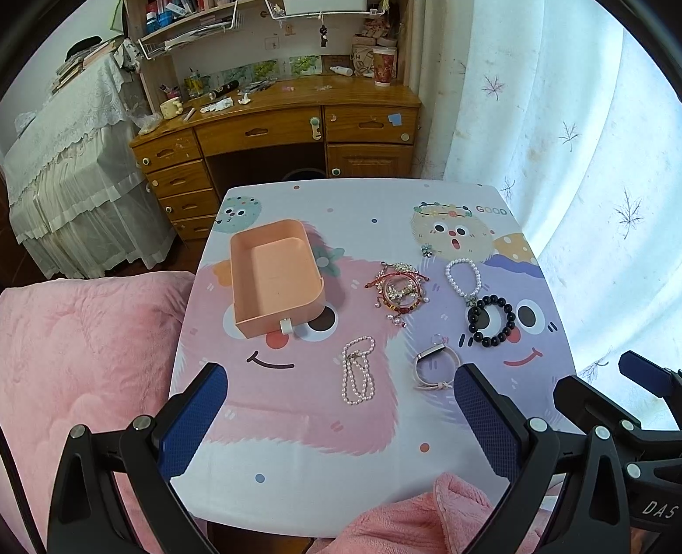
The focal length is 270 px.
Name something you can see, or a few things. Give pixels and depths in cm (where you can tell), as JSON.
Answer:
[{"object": "white pearl bracelet", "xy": [463, 276]}, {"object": "wooden desk", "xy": [277, 124], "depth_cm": 84.3}, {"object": "pink quilted blanket", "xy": [77, 343]}, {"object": "cartoon-print cloth", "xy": [369, 430], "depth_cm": 30.0}, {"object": "small flower charm", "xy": [426, 250], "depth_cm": 46.1}, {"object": "empty peach tray", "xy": [276, 278], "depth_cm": 43.6}]

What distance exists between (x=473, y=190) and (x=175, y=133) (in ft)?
3.469

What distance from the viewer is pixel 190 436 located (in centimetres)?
7.1

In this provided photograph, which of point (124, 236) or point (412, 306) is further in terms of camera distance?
point (124, 236)

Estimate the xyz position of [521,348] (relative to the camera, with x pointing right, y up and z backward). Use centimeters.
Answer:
(28.9, -11.0, -35.0)

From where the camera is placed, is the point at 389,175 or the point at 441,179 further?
the point at 389,175

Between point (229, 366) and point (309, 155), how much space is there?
1.193 metres

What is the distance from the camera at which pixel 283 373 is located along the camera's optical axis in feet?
1.139

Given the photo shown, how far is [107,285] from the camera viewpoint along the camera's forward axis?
597 mm

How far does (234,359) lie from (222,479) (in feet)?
0.588

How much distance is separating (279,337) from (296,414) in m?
0.115

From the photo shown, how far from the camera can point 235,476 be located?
0.853 ft

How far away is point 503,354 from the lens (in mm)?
347

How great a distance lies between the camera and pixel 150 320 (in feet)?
1.780

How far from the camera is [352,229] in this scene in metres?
0.497

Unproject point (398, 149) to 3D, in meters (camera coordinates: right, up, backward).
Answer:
(0.222, 0.492, -0.943)

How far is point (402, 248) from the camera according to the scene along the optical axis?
18.45 inches

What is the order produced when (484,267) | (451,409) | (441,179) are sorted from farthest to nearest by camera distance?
(441,179)
(484,267)
(451,409)
